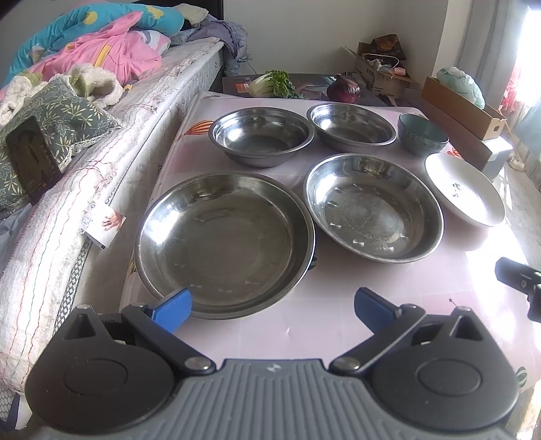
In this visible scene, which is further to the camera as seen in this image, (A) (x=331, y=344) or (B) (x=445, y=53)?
(B) (x=445, y=53)

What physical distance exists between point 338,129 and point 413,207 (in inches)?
9.03

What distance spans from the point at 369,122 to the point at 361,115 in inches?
0.82

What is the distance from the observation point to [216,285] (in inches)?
10.36

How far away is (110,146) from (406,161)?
54.0cm

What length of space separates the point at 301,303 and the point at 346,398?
0.707ft

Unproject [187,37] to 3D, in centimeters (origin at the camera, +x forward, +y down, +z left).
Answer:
(107.1, -111.5, 49.4)

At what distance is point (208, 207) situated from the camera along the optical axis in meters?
0.326

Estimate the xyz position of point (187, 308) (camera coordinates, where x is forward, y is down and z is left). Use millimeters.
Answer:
(129, 43, 47)

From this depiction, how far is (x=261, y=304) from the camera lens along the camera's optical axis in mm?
220

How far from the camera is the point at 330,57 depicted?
5.190 feet

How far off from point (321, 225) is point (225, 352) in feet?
0.560

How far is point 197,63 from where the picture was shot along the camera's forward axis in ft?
2.658

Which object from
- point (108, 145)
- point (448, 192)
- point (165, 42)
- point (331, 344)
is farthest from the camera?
point (165, 42)

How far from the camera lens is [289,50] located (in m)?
1.558

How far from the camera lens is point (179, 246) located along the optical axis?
29.2cm

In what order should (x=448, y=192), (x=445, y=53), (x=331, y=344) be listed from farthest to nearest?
(x=445, y=53), (x=448, y=192), (x=331, y=344)

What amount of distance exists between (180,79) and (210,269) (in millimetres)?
683

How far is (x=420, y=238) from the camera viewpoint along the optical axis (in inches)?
11.86

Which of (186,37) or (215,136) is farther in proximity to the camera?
(186,37)

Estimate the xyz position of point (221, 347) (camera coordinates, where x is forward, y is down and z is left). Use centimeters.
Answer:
(22.7, 11.5, 5.1)

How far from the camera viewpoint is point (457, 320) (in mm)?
72

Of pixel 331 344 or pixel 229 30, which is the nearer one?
pixel 331 344
